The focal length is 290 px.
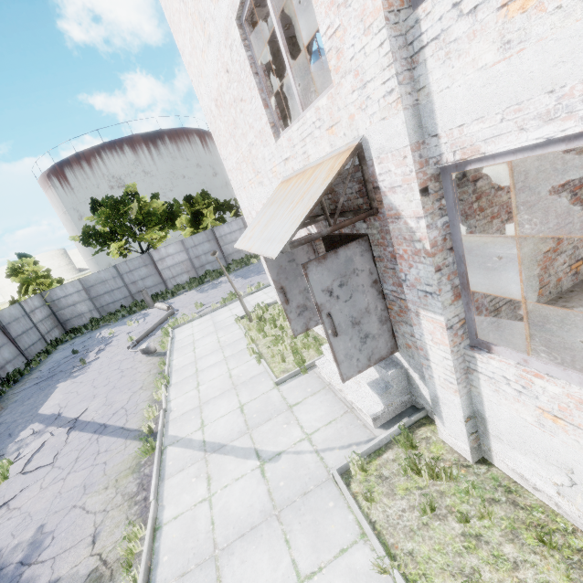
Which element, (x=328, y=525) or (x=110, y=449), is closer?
(x=328, y=525)

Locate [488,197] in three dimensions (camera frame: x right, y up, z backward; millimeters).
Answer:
(2799, 1333, -4156)

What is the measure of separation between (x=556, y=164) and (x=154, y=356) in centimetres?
1356

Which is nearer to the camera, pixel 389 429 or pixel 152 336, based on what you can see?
pixel 389 429

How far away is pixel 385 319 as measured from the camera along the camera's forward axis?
4.97 metres

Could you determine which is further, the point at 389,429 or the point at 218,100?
the point at 218,100

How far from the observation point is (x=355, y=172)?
4.17 m

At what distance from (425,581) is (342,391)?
10.6ft

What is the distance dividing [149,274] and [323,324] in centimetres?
2495

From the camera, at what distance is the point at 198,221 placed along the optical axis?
1236 inches

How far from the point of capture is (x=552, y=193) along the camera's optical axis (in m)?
4.60

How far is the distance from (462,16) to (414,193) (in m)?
1.35

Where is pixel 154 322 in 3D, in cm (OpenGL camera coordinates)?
(-832, -186, -1781)

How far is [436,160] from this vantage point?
2.91 meters

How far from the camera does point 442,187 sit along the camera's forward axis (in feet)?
10.2

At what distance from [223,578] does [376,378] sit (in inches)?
149

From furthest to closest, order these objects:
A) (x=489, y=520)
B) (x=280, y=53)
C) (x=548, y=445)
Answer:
(x=280, y=53)
(x=489, y=520)
(x=548, y=445)

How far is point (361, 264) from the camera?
4.60 meters

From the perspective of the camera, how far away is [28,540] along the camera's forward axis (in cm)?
569

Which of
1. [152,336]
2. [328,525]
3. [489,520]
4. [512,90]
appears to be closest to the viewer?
[512,90]

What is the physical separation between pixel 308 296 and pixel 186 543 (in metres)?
4.94

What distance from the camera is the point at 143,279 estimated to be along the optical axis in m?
25.7

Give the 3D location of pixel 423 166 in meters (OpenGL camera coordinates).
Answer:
(1.34, 1.27, -2.98)
